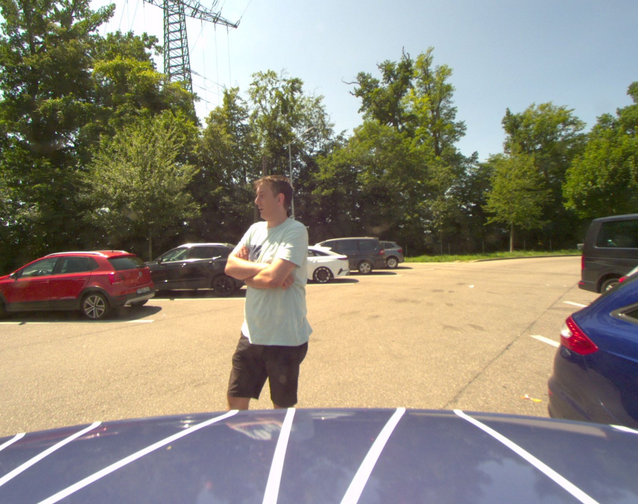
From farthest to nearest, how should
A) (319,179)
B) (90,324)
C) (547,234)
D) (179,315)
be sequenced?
(547,234), (319,179), (179,315), (90,324)

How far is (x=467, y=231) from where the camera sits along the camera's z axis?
36322 millimetres

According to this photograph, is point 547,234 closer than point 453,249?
No

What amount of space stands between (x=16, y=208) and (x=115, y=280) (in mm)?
20669

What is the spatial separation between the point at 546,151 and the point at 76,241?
47.2m

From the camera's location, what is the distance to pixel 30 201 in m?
21.2

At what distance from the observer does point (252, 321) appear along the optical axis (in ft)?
5.72

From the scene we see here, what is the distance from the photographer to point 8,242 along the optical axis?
683 inches

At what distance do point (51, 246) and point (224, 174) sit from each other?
44.6ft

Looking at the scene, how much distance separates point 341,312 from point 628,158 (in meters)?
30.2

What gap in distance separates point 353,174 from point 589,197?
18.6 meters

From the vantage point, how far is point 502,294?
990cm

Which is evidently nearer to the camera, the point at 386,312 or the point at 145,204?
the point at 386,312

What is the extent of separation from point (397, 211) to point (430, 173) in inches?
211

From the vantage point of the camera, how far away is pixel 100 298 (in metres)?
6.31

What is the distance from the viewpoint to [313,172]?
29765mm

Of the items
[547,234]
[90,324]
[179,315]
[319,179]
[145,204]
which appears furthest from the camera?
[547,234]

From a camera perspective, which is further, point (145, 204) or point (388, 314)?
point (145, 204)

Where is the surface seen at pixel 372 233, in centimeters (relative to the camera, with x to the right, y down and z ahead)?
(479, -175, 3025)

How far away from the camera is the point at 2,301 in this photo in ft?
21.3

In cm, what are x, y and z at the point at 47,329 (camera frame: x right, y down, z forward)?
(-578, 164, 646)

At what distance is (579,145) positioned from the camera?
44615 mm

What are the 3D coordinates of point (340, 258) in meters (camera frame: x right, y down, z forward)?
(0.75, 0.25, 12.16)
